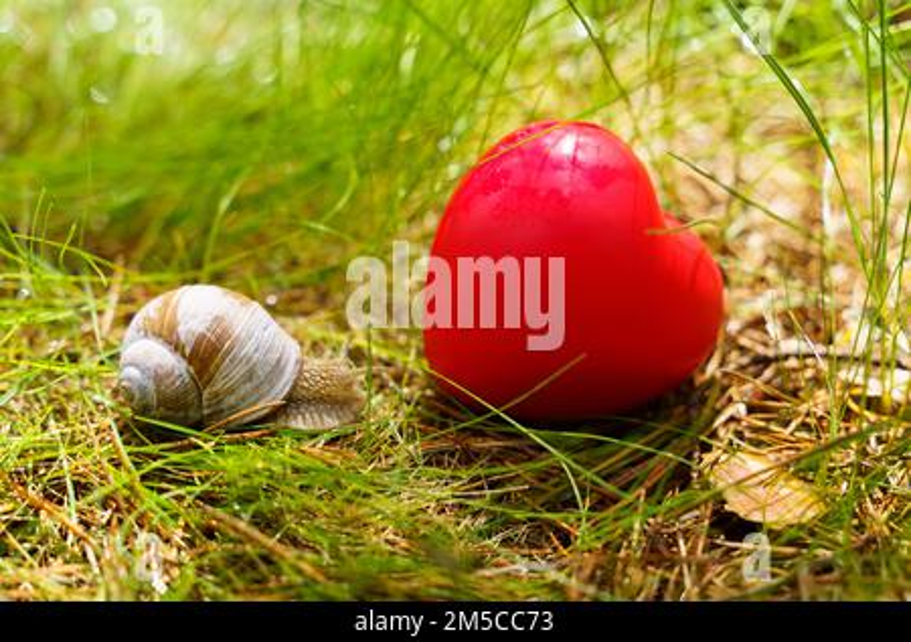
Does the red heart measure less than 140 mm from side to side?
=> Yep.
